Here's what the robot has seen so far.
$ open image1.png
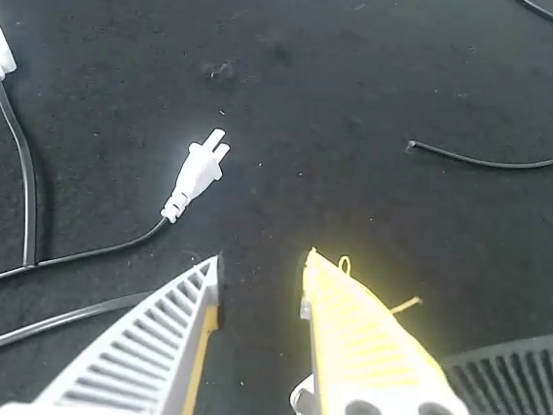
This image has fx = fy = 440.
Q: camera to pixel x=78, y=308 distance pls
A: 8 in
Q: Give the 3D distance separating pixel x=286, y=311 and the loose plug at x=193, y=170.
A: 3 in
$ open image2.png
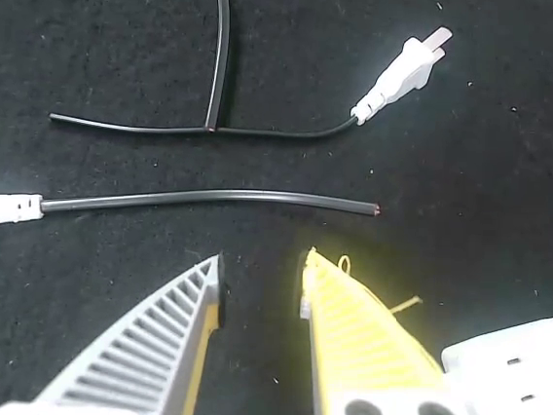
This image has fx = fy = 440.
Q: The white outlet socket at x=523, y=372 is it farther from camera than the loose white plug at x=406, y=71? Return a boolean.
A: false
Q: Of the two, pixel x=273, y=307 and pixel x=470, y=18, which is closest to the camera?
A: pixel x=273, y=307
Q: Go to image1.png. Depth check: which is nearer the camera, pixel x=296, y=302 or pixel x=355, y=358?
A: pixel x=355, y=358
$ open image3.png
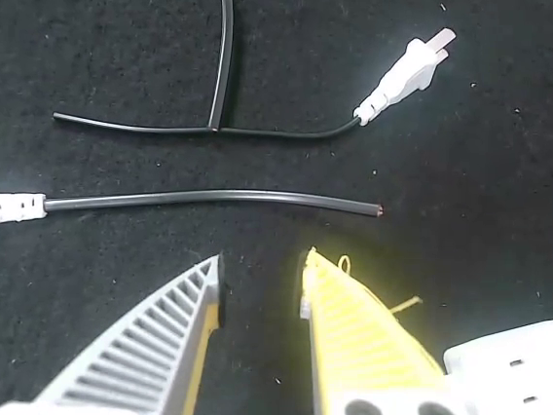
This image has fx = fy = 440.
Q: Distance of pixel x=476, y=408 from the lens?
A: 6 in
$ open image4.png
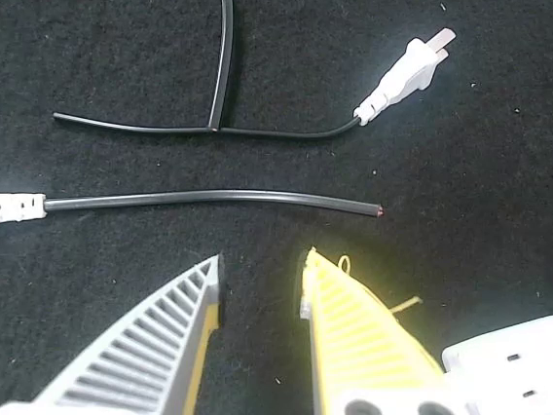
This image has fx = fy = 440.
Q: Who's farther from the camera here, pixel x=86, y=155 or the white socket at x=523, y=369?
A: pixel x=86, y=155
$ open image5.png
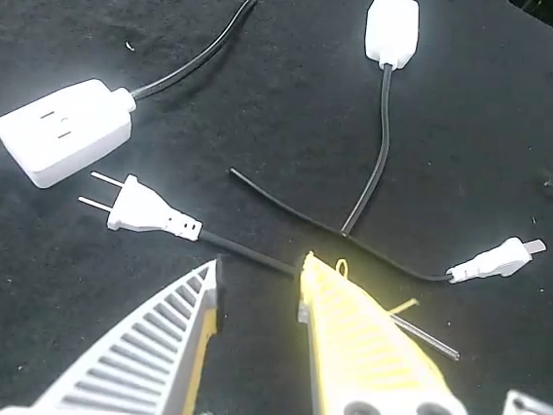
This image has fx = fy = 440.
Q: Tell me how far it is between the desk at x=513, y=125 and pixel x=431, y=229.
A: 5 in
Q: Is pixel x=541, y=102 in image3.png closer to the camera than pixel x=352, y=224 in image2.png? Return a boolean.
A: false
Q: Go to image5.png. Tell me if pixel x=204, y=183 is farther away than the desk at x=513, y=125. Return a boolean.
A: false
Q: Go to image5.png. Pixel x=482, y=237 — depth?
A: 10 in
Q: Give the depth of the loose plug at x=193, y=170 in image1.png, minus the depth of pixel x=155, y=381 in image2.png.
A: 6 in
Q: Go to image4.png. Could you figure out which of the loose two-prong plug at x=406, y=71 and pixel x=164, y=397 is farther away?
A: the loose two-prong plug at x=406, y=71
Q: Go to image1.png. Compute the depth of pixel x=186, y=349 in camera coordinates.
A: 4 in
